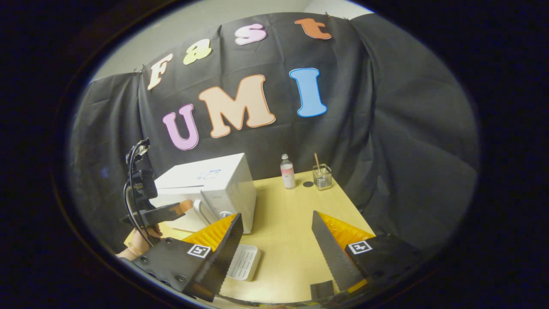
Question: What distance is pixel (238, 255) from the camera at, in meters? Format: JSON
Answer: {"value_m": 0.31}

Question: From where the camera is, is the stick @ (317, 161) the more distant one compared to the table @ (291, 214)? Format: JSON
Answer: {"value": true}

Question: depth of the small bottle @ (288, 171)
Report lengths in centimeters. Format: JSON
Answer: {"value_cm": 63}

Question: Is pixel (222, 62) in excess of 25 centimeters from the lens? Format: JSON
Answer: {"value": true}

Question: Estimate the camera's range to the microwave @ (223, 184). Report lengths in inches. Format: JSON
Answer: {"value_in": 14}

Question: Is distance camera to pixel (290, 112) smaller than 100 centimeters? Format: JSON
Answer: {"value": true}

